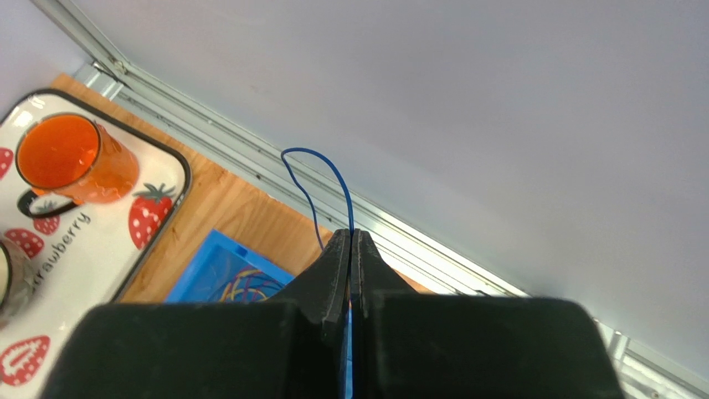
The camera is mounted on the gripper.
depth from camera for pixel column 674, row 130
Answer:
15.2 cm.
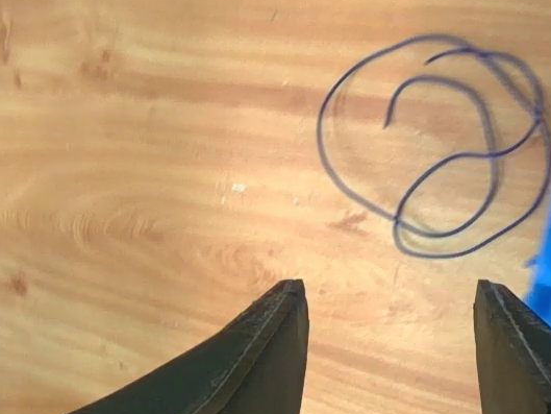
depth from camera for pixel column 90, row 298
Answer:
47.5 cm.
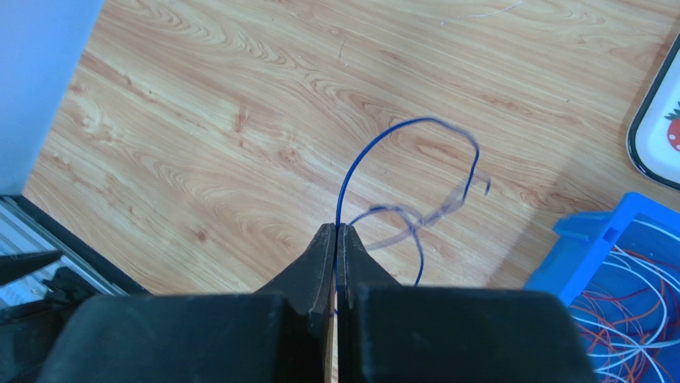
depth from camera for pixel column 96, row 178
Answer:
53.7 cm.
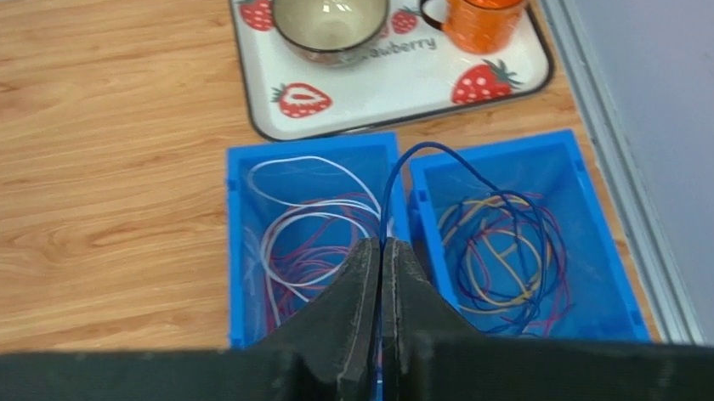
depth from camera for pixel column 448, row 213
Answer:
57.3 cm.
